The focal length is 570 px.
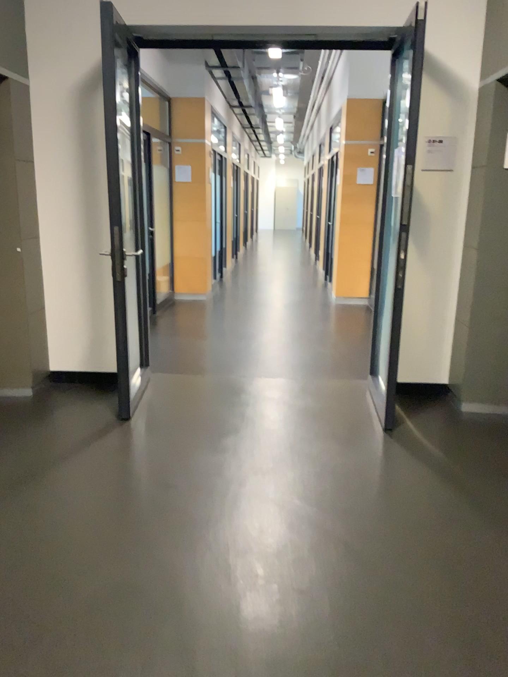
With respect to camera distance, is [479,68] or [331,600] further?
[479,68]

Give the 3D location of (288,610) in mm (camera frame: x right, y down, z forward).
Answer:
(116, 956, 1978)

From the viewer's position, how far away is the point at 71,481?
2830 mm

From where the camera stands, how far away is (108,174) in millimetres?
3898

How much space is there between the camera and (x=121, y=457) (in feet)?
10.2

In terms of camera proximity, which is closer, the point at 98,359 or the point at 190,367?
the point at 98,359

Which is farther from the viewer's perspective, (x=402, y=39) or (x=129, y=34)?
(x=129, y=34)

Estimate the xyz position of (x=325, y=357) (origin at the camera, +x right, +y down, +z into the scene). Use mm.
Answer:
(614, 179, 4957)

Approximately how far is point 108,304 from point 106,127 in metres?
1.21

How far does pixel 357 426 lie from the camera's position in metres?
3.59

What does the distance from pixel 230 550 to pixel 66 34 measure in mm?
3366

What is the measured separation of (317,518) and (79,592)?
1.05m

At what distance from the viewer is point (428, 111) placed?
3711 mm

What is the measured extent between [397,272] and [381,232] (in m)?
0.38

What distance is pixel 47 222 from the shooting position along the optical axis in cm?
400

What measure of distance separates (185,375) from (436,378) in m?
1.89

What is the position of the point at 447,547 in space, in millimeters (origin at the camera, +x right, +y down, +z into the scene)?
(796, 875, 2354)

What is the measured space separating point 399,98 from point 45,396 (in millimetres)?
3151

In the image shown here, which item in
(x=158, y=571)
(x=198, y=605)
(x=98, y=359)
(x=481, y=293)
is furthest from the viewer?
(x=98, y=359)

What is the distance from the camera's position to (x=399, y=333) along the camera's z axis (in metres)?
3.76

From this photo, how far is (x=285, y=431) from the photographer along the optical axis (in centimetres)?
349

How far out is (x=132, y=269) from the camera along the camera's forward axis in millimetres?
4125

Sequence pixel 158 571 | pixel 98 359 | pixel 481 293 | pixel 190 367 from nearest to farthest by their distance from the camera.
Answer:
pixel 158 571 < pixel 481 293 < pixel 98 359 < pixel 190 367
